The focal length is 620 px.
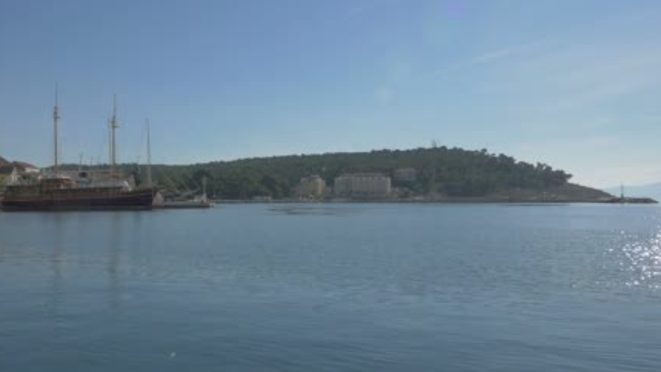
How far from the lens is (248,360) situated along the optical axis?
39.9ft

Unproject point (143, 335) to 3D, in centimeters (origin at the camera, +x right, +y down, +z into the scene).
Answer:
(-437, 350, 1406)

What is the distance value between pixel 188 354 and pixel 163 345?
100 cm

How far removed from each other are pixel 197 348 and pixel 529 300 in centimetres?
1157

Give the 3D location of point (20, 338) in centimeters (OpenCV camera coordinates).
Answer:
(-701, 346, 1346)

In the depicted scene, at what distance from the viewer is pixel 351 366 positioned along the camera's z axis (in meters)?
11.9

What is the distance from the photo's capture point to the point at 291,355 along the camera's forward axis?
41.2ft

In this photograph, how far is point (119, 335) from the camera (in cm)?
1400

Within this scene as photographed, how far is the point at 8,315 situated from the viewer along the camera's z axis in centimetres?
1590

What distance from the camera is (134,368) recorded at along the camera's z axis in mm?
11429

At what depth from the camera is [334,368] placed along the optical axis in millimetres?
11723

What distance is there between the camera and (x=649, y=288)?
23.5 m

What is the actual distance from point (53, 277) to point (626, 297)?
21.1 meters

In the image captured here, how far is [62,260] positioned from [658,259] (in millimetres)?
32201

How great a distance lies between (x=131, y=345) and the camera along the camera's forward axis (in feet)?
43.2

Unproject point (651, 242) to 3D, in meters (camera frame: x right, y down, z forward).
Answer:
(25.75, 4.56, 50.83)
